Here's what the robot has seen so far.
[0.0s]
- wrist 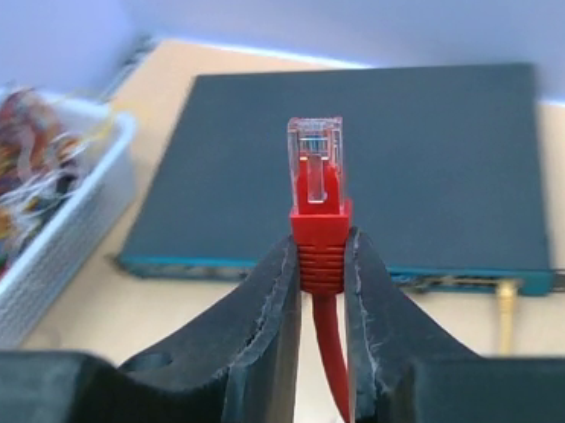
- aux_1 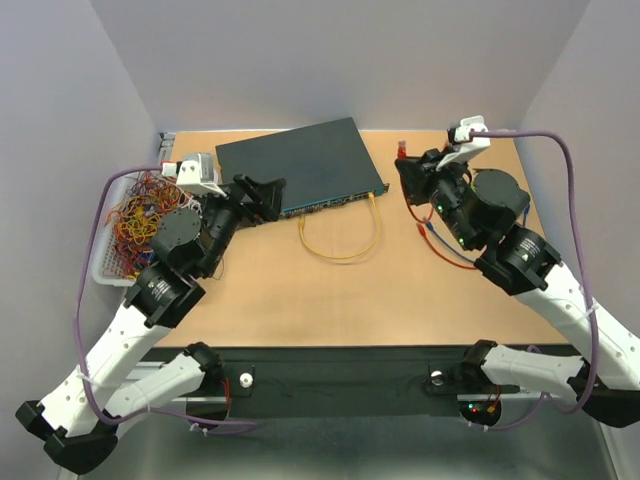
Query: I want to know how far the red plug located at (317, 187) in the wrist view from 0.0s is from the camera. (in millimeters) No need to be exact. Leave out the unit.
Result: 138
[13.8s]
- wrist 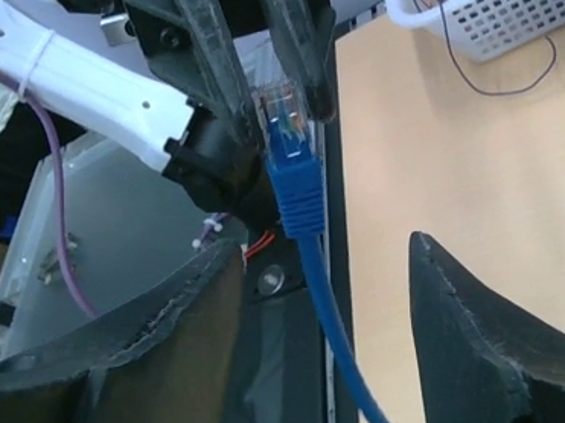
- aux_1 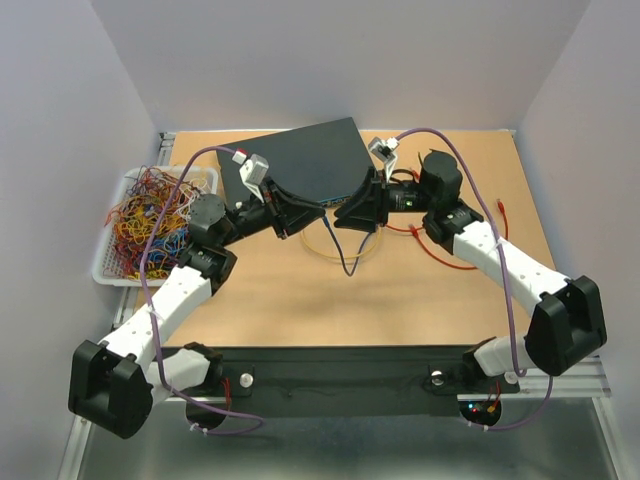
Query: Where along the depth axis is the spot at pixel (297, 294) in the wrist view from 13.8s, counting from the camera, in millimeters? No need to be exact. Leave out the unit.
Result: 548
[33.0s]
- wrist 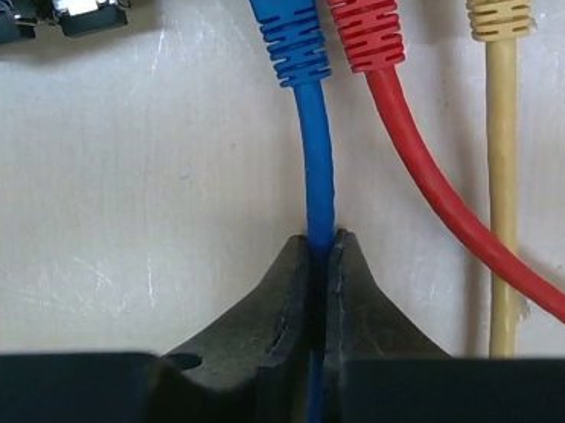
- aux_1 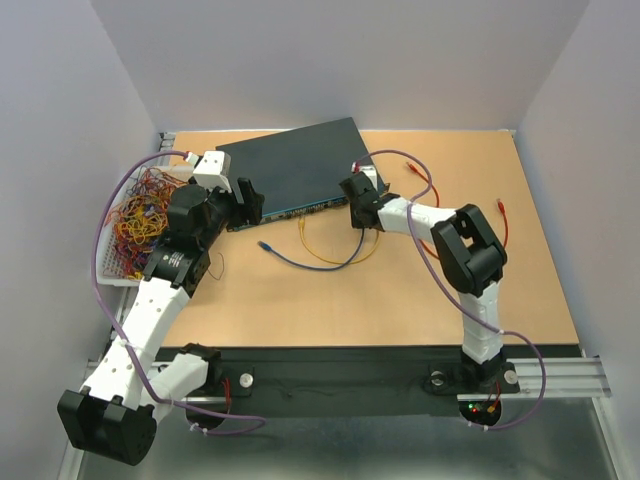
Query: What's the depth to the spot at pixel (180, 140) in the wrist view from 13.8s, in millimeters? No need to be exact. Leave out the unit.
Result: 511
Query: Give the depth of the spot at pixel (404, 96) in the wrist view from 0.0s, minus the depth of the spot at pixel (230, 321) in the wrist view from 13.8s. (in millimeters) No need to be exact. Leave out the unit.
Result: 552
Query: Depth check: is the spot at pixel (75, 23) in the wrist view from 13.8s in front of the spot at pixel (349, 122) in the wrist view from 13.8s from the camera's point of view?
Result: No.
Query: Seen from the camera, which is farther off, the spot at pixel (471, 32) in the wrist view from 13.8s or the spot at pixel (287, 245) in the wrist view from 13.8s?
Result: spot at pixel (287, 245) in the wrist view from 13.8s
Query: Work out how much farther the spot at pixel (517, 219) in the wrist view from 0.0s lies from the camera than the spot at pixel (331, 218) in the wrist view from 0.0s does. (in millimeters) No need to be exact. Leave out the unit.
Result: 423
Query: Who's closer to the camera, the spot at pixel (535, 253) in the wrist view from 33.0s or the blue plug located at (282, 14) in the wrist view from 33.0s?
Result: blue plug located at (282, 14) in the wrist view from 33.0s
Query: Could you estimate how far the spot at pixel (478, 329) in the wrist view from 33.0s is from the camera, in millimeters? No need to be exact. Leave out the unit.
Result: 155
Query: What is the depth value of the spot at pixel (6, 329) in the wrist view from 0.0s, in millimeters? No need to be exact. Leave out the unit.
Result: 627
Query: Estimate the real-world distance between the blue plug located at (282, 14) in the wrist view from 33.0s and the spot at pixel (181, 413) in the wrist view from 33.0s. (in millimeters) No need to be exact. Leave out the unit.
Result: 94
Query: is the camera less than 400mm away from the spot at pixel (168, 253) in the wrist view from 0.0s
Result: No.
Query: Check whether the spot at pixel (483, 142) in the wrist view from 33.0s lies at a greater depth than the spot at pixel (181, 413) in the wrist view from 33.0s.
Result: Yes.
